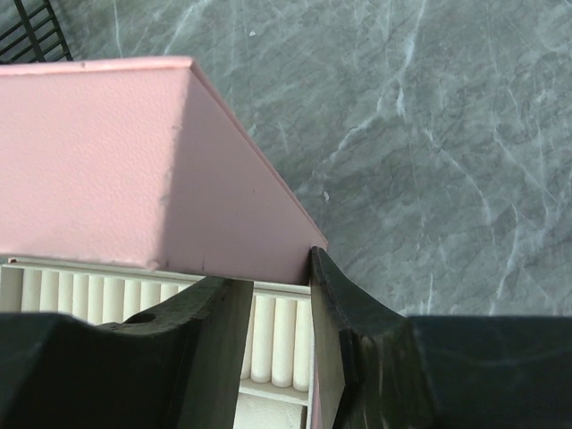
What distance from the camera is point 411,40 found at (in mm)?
271

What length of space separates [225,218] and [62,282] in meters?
0.243

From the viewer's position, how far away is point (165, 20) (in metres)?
0.314

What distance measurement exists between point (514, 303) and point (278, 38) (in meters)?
0.276

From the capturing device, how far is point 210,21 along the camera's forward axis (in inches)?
12.02

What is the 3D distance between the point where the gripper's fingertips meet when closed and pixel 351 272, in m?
0.140

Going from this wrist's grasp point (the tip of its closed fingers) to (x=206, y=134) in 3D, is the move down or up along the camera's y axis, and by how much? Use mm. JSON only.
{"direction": "up", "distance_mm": 31}

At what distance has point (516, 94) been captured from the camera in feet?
0.837

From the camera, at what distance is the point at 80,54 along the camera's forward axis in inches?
13.05

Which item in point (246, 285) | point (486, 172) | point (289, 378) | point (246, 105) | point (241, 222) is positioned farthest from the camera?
point (246, 105)

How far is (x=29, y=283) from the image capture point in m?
0.255

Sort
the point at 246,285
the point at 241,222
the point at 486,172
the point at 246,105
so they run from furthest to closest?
the point at 246,105, the point at 486,172, the point at 246,285, the point at 241,222

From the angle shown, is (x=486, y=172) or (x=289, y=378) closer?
(x=289, y=378)

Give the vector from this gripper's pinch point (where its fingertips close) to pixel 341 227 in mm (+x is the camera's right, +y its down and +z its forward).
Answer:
(44, -7, 130)

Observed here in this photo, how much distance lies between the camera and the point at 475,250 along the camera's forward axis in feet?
0.849

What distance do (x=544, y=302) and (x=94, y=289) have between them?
31.7 centimetres

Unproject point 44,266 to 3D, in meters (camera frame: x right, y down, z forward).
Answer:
(-0.180, 0.039, 0.252)

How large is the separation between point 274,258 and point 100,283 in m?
0.192

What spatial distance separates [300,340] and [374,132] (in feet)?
0.540

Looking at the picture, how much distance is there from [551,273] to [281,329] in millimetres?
196

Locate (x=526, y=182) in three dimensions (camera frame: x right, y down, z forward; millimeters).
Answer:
(170, -22, 252)

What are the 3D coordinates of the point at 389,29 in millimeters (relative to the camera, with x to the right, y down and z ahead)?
(76, -144, 274)

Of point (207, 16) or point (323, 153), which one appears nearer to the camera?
point (323, 153)

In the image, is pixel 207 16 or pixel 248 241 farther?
pixel 207 16

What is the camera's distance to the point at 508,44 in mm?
257

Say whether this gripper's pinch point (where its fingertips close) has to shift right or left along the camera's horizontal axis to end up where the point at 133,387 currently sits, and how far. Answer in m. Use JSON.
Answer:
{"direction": "left", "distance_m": 0.018}

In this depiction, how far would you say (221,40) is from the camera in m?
0.303
